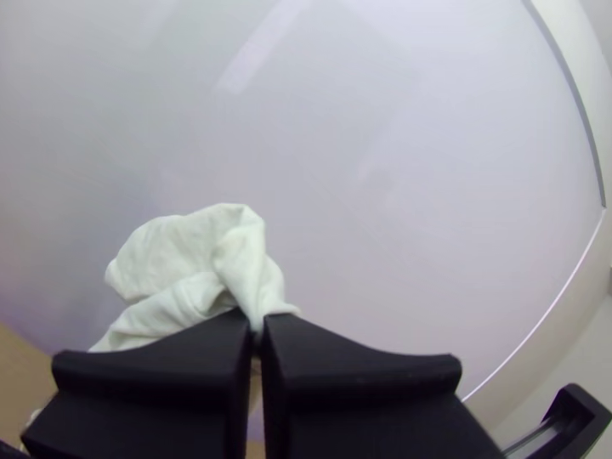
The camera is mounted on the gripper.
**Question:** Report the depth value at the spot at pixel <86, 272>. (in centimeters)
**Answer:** 42.2 centimeters

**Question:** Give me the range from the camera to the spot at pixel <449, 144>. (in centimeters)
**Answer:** 47.8 centimeters

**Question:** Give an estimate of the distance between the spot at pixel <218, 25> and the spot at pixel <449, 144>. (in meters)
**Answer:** 0.430 meters

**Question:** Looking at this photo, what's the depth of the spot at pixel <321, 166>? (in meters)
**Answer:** 0.446 meters

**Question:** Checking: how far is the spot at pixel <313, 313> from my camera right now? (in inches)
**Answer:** 21.8 inches

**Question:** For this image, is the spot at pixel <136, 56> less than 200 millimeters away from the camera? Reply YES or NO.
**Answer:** NO

